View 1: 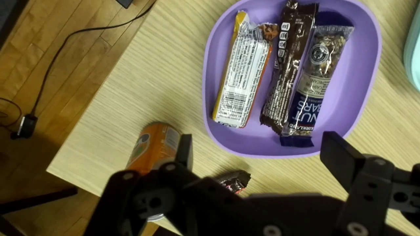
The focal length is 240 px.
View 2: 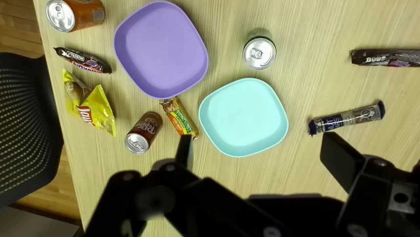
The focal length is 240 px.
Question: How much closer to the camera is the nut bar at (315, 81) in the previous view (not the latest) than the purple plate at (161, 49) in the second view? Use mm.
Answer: 263

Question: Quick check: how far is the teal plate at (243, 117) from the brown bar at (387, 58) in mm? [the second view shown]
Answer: 304

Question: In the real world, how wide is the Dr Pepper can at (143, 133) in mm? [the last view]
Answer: 54

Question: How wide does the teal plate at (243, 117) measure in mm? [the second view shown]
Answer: 187

